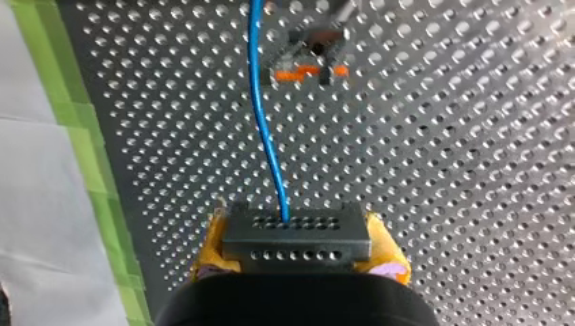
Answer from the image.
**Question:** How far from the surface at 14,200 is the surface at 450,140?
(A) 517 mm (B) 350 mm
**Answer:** (A)

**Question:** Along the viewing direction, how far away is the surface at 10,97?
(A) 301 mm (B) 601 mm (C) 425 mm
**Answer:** (C)

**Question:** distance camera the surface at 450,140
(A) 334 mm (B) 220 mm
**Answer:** (A)

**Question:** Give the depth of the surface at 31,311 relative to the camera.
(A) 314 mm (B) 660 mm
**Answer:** (B)

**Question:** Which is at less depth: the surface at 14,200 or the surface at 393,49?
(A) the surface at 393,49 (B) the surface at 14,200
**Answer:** (A)

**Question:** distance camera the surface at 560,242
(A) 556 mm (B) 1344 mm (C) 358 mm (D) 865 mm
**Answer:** (C)

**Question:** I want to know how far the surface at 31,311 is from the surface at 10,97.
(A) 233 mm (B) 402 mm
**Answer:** (B)

